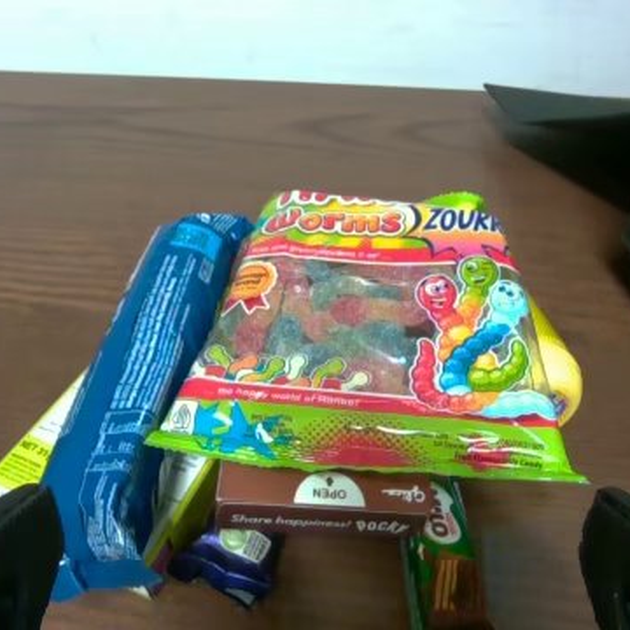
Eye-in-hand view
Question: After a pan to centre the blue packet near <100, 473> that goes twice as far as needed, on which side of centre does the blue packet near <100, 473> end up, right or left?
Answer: Right

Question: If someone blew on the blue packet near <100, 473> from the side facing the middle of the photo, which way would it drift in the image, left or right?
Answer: Left

